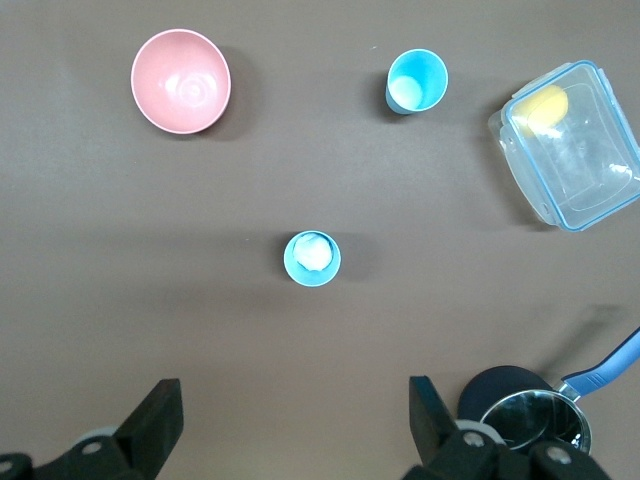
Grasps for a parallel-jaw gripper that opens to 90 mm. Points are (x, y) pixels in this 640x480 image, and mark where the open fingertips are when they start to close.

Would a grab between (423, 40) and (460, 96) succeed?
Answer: No

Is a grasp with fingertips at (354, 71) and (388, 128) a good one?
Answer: No

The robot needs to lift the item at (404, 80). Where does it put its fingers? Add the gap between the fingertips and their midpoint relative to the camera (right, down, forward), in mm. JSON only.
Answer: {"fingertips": [[386, 67], [430, 112]], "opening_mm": 90, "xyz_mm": [124, -218, 556]}

